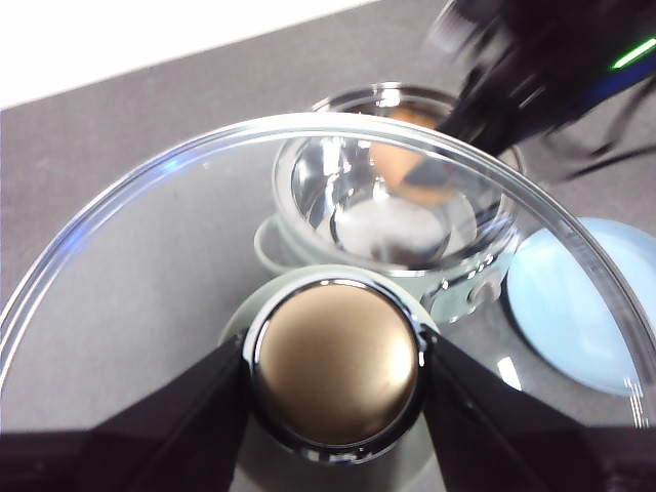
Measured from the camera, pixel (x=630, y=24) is 22.6 centimeters away.
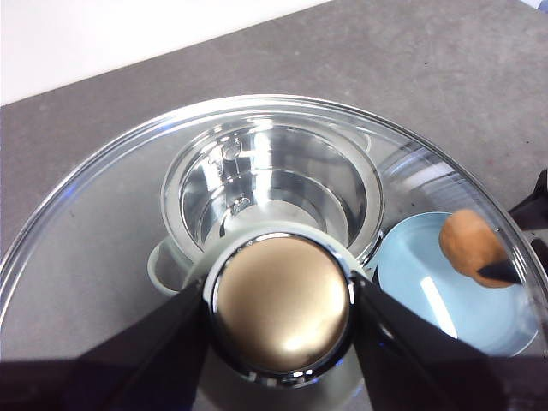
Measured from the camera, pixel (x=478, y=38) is 81.4 centimeters away.
